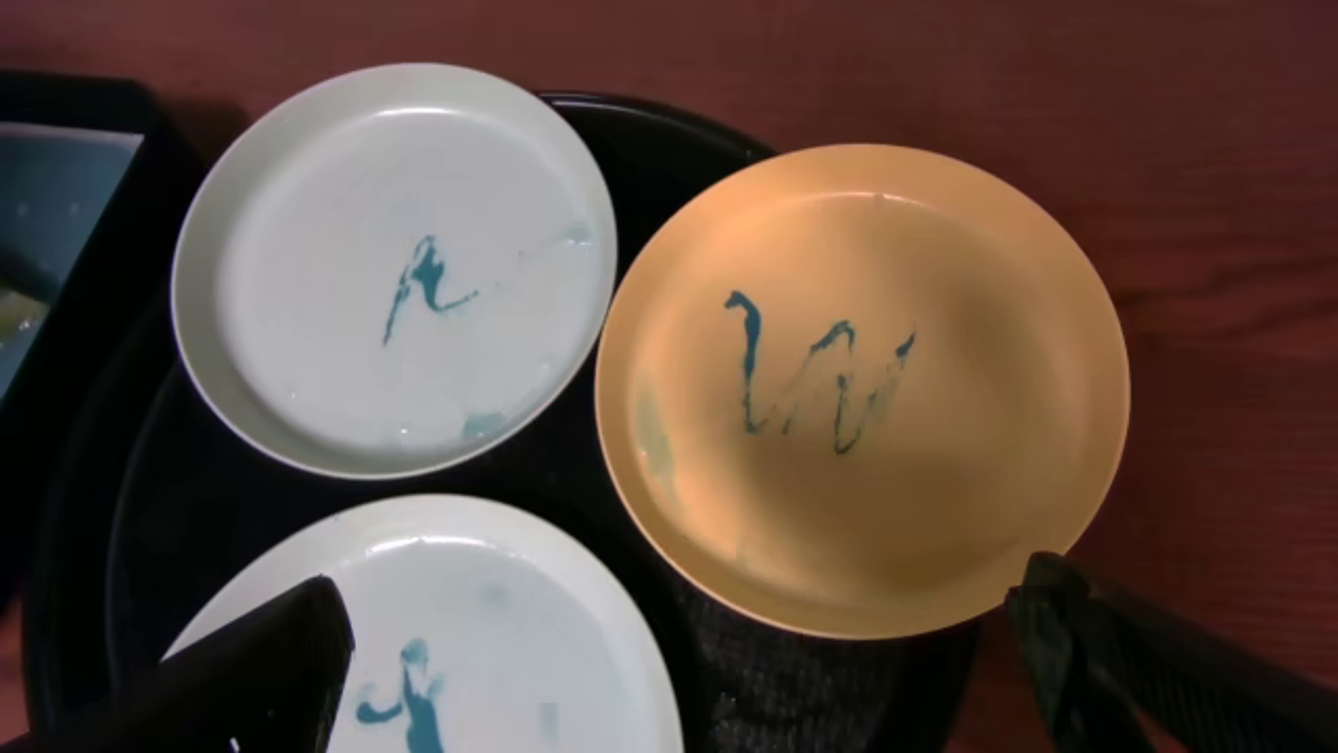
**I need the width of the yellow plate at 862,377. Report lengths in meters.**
About 0.185 m

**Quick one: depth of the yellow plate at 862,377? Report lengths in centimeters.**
About 26.1 cm

